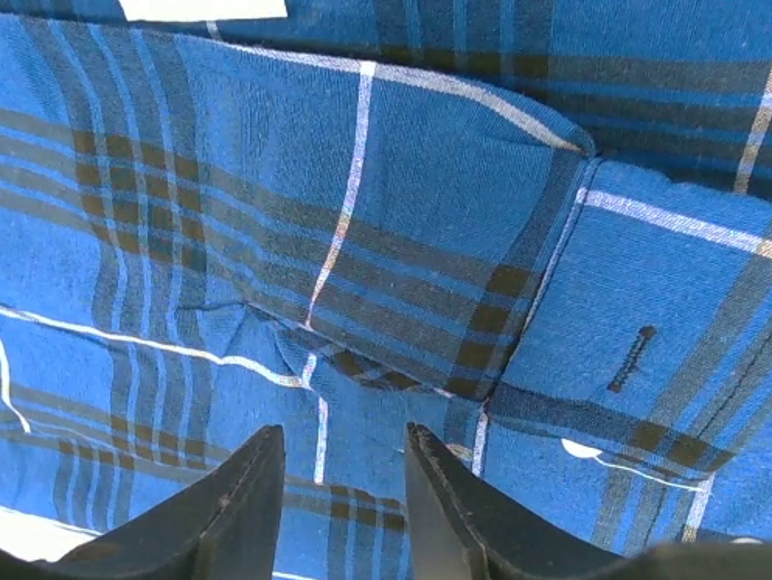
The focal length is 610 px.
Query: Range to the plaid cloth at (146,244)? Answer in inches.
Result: 7.2 inches
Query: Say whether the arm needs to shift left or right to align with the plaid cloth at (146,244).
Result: left
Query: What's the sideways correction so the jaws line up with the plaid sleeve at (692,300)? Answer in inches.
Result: 2.9 inches right
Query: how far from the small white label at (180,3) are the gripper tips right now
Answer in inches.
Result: 4.5 inches
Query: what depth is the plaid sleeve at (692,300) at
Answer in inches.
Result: 4.9 inches
